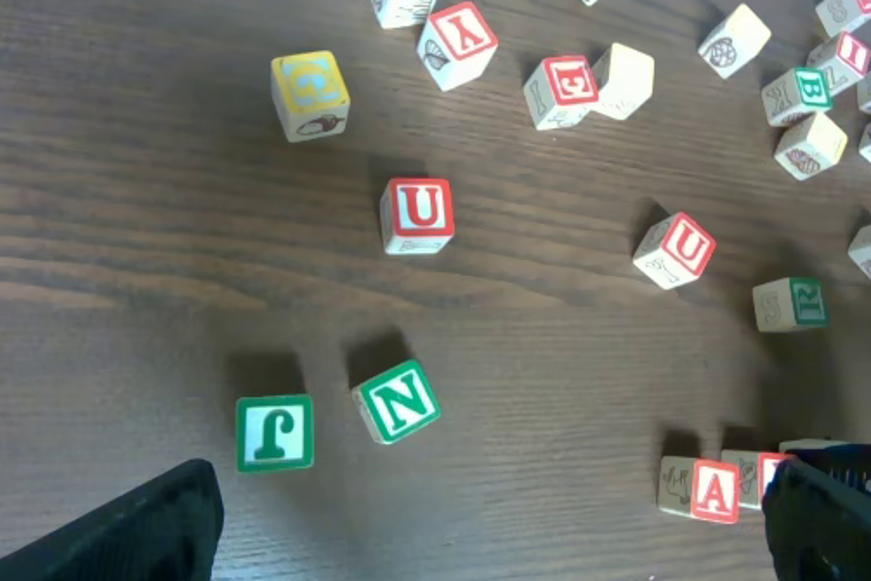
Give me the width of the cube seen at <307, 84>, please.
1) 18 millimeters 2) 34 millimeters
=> 2
